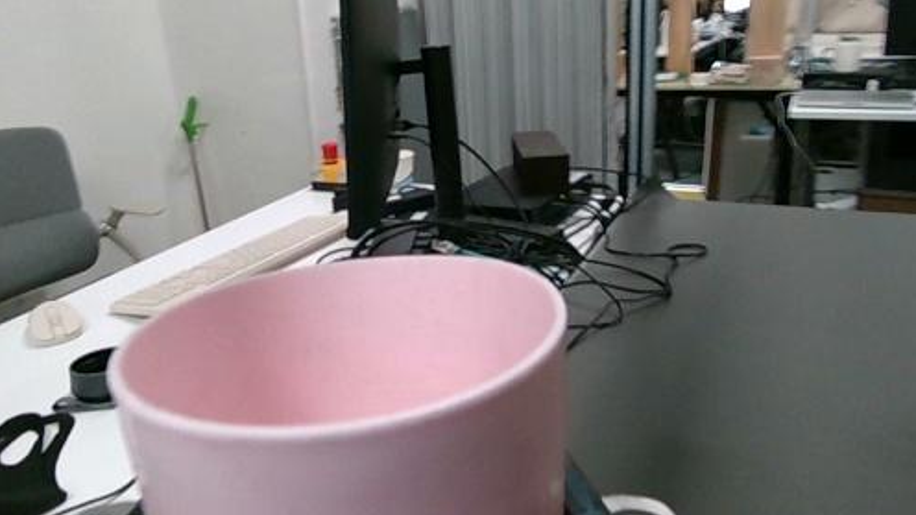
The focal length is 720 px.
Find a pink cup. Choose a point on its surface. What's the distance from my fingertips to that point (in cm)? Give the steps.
Where the fingertips would meet: at (385, 483), depth: about 16.4 cm
Pink cup: at (340, 443), depth: about 8.6 cm
Ahead = object depth - fingertip depth = 8.6 - 16.4 = -7.8 cm
Right of the fingertips: about -0.1 cm
Down from the fingertips: about -3.4 cm
Total distance = sqrt(ahead^2 + right^2 + down^2) = sqrt((-7.8)^2 + (-0.1)^2 + (-3.4)^2) = 8.5 cm
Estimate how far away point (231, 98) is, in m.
2.516
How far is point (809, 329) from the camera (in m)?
0.820
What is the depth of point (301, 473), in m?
0.087
